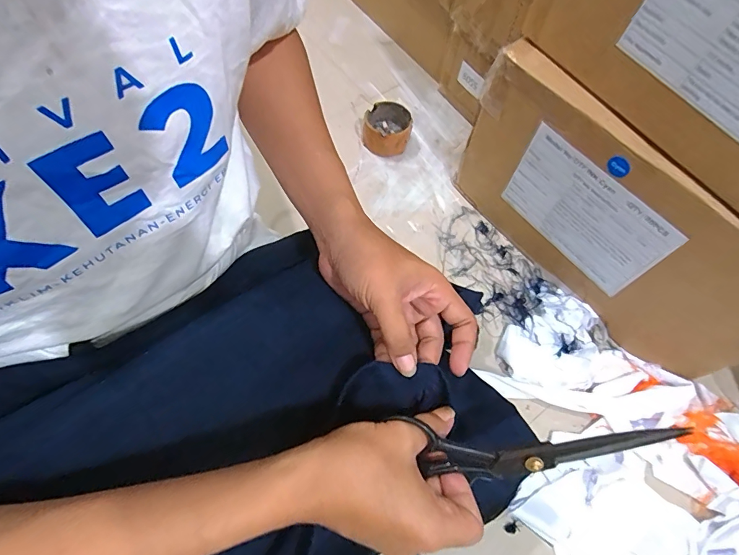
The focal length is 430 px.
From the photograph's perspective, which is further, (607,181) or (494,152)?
(494,152)

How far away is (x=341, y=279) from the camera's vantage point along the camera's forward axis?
348 mm

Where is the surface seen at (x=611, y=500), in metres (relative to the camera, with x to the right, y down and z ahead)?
(0.288, 0.266, 0.507)

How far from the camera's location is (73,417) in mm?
299

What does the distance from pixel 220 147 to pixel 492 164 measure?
1.450 ft

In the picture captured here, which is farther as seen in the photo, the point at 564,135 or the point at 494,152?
the point at 494,152

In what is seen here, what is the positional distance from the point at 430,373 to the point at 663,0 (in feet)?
1.26

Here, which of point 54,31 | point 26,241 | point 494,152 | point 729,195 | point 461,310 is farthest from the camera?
point 494,152

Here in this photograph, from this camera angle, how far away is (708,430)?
545 mm

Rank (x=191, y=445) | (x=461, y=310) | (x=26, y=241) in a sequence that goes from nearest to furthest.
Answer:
(x=26, y=241), (x=191, y=445), (x=461, y=310)

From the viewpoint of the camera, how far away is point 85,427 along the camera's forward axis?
0.981ft

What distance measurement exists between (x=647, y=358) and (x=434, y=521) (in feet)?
1.51

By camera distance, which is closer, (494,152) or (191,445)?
(191,445)

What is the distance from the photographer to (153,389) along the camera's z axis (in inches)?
12.55

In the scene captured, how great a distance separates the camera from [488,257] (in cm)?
66.8

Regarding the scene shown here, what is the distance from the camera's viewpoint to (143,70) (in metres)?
0.22

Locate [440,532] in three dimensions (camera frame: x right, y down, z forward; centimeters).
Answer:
(4.4, 16.0, 26.7)

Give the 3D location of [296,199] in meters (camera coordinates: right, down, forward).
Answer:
(-0.068, -0.072, 0.394)

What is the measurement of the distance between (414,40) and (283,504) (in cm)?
84.4

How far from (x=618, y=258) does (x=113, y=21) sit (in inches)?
21.84

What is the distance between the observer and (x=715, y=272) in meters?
0.44

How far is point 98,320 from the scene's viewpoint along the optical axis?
11.90 inches

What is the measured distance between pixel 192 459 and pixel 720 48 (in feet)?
1.76
